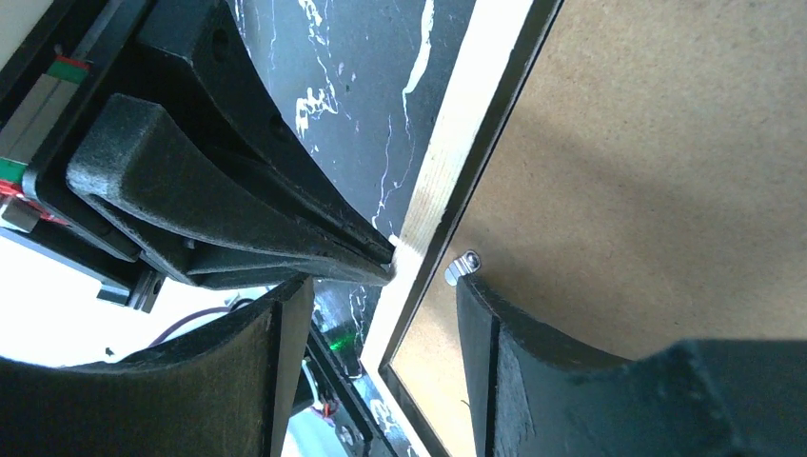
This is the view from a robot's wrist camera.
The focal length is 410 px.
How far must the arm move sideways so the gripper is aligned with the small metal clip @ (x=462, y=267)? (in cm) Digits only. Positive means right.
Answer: +2.9
